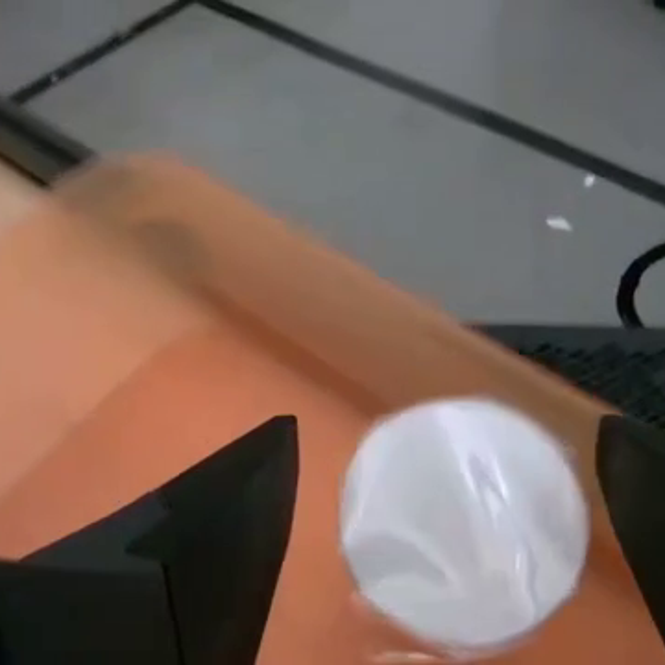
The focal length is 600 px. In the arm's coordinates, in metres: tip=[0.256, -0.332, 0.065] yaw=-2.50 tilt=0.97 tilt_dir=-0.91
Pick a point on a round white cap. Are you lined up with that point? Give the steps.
Round white cap: pixel (464, 527)
Going straight down, the gripper lands at: (445, 445)
Error right in the picture: about 0.004 m
Error up in the picture: about -0.015 m
Picture right, in the arm's axes = (cos(yaw), sin(yaw)) = (cos(-2.50), sin(-2.50)) = (-0.801, -0.598)
Picture up, in the arm's axes = (-sin(yaw), cos(yaw)) = (0.598, -0.801)
Move = error right * picture right + error up * picture up = 0.004 * (-0.801, -0.598) + (-0.015) * (0.598, -0.801) = (-0.012, 0.010) m
Goal = tip + move = (0.256, -0.332) + (-0.012, 0.010) = (0.244, -0.322) m
Distance to move = sqrt((-0.012)^2 + 0.010^2) = 0.016 m
Lined up (within 0.02 m)? 0.016 < 0.02, so yes
